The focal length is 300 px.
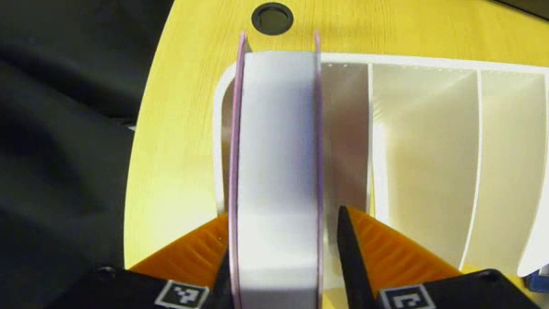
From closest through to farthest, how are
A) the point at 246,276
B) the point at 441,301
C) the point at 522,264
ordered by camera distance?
the point at 441,301, the point at 246,276, the point at 522,264

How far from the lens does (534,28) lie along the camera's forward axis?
0.360 m

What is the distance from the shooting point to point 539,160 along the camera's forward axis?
0.185 m

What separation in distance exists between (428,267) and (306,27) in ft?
1.081

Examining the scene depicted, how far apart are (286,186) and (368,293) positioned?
0.175 feet

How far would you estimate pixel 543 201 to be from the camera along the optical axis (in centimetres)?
18.5

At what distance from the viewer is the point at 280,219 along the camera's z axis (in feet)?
0.356

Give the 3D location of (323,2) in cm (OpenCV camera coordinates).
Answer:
(6.1, -22.2, 33.0)

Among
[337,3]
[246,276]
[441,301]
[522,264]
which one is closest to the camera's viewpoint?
[441,301]

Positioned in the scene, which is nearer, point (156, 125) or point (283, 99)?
point (283, 99)

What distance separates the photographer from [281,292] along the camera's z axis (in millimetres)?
104

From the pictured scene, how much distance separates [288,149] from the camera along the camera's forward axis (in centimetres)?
11.2

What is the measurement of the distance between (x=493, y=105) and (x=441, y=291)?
23.8 centimetres

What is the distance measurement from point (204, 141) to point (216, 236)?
19.8 centimetres

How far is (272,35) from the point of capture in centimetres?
32.4

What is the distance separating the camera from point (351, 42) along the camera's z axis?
337mm

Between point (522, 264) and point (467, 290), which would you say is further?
point (522, 264)

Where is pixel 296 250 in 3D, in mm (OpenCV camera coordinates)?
(7, 42, 107)

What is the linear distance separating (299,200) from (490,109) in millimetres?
237

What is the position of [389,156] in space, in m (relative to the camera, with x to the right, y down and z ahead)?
(0.126, 0.006, 0.309)

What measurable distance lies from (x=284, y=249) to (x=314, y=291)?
0.078 feet

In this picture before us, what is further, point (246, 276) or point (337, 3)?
point (337, 3)

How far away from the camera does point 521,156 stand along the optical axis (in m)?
0.204
